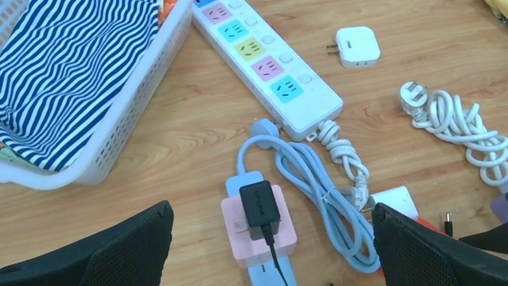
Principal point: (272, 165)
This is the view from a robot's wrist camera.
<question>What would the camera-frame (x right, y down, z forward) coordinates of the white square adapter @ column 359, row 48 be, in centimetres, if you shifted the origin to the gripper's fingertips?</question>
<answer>12.7, -18.8, 33.7</answer>
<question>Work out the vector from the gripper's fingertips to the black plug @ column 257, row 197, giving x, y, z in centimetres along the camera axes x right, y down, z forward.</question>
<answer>-1.0, 0.7, 11.7</answer>
